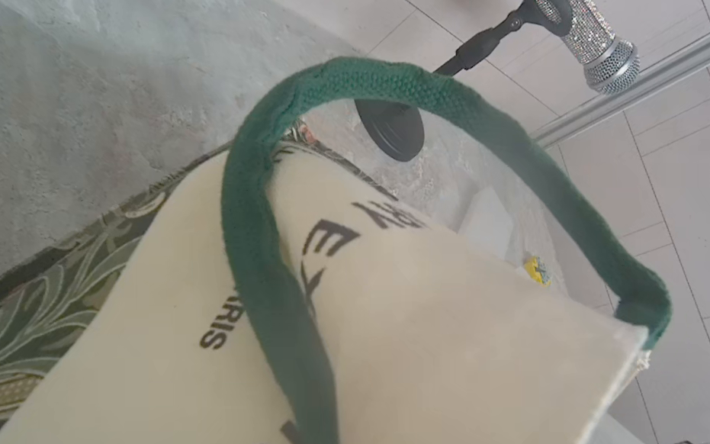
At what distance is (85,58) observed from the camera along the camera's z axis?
351mm

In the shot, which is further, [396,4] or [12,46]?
[396,4]

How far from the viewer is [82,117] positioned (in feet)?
1.095

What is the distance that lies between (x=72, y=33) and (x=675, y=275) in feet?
2.892

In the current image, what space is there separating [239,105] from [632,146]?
0.725 m

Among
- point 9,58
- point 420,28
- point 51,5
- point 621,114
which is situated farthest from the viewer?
point 621,114

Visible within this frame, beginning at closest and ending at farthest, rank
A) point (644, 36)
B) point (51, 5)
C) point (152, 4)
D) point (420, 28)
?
point (51, 5), point (152, 4), point (420, 28), point (644, 36)

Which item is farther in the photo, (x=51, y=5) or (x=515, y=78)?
(x=515, y=78)

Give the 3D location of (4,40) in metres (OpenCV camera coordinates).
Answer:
(-0.206, -0.100, 0.317)

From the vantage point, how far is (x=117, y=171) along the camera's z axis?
1.103ft

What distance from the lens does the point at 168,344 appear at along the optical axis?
5.00 inches

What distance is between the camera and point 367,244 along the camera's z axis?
0.112m

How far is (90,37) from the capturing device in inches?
14.20

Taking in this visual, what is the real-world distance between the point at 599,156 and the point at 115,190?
836mm

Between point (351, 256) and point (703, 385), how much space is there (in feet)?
2.990

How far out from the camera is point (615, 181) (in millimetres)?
893

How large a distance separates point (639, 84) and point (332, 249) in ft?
2.952

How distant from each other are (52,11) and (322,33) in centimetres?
28.8

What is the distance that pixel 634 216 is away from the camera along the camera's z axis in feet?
2.850

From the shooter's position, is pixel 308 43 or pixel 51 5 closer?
pixel 51 5

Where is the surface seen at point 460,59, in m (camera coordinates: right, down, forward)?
(0.111, -0.158, 0.540)

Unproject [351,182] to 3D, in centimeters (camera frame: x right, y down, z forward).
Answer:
(-0.1, -0.9, 13.3)

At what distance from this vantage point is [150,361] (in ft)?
0.411
